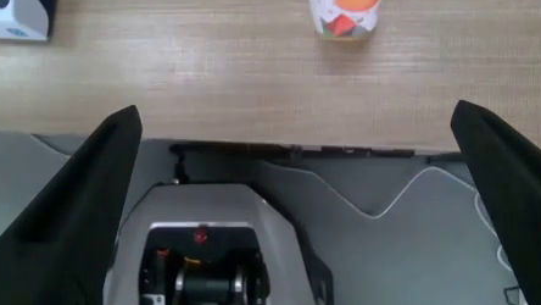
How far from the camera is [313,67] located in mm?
386

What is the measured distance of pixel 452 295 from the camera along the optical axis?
3.360ft

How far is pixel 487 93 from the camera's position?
36.5 cm

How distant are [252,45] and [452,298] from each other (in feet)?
3.017

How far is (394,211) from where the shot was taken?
1.065m

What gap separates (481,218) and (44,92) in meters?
1.012

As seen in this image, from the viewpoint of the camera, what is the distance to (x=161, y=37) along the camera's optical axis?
0.414 meters

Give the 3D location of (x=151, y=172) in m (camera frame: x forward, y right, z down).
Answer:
(1.160, -0.345, 0.057)

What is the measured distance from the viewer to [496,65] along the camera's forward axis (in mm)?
364

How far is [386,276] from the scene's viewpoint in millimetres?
1058

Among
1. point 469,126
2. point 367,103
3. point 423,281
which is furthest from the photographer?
point 423,281

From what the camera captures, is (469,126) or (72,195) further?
(469,126)

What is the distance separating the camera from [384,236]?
1065 mm

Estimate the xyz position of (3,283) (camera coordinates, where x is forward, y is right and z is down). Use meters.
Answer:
(0.066, -0.044, 0.022)

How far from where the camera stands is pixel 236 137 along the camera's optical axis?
39.4cm

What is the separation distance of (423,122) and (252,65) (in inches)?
6.75

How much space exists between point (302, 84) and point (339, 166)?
0.737 metres

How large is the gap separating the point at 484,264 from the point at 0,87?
107.8 centimetres

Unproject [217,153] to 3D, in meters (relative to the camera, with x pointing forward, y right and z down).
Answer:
(1.162, -0.153, 0.000)

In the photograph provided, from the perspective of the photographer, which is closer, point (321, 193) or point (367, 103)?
point (367, 103)

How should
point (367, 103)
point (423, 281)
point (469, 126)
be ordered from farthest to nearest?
point (423, 281), point (367, 103), point (469, 126)

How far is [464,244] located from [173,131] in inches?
35.27

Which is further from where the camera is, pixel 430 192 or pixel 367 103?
pixel 430 192
